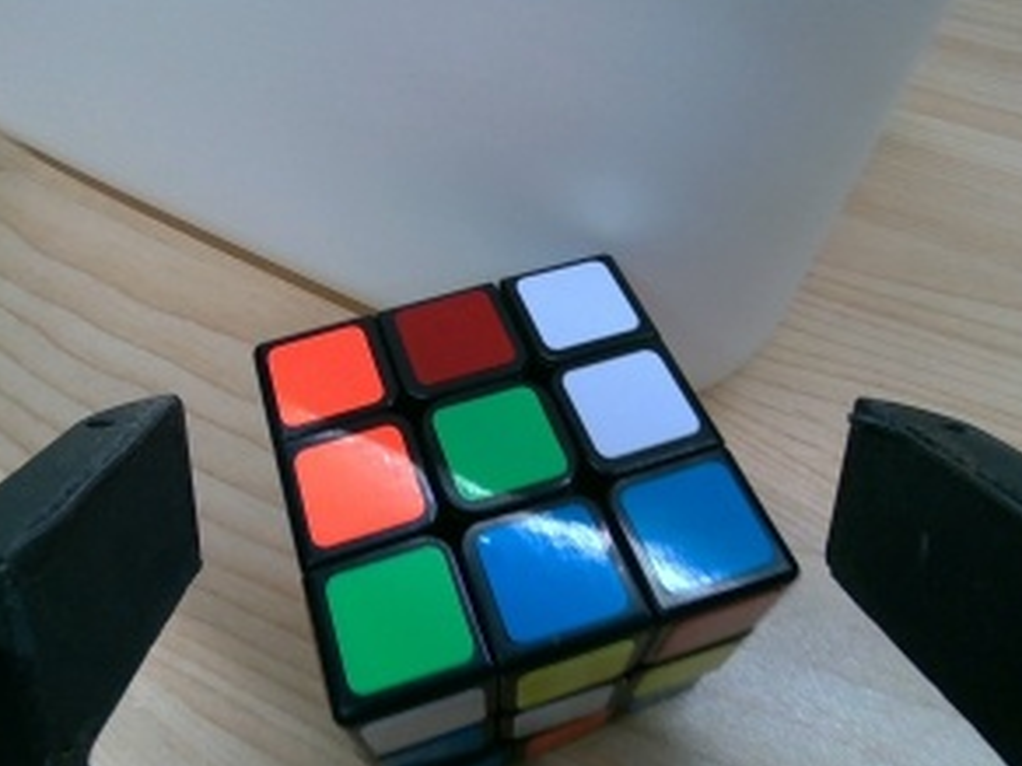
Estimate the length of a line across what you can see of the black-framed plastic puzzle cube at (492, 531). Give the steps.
Actual span ≈ 5.5 cm
Edges: (304, 582), (737, 467)
Span in pixels = √((737 - 304)² + (582 - 467)²) = 448 px
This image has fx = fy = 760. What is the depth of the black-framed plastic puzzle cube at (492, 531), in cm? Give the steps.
Depth = focal length × actual span / span in pixels = 760 × 5.5 / 448 = 9.3 cm
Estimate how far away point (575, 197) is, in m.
0.111
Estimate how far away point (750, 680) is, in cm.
13.5
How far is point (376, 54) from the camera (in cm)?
11.0
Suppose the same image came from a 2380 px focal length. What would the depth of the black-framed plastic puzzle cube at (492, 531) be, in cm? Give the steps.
Depth = focal length × actual span / span in pixels = 2380 × 5.5 / 448 = 29.2 cm
